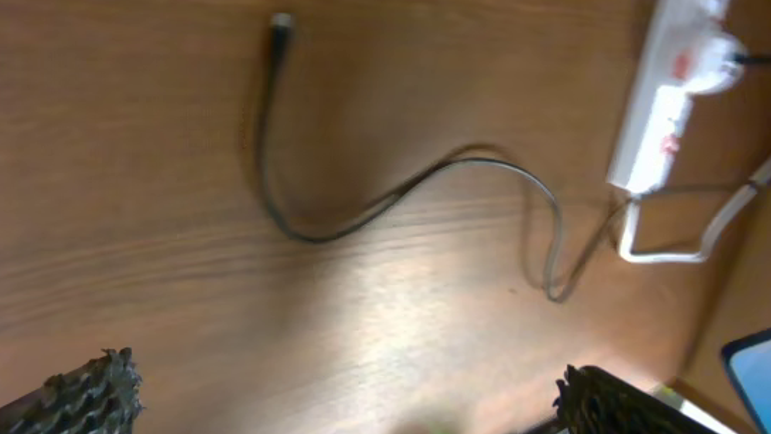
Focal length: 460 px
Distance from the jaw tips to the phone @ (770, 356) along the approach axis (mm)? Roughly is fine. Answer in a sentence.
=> I'd say 95 mm.
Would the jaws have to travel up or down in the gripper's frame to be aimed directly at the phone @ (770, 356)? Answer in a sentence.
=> It's down in the gripper's frame.
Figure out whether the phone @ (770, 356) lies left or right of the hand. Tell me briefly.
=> Right, I think.
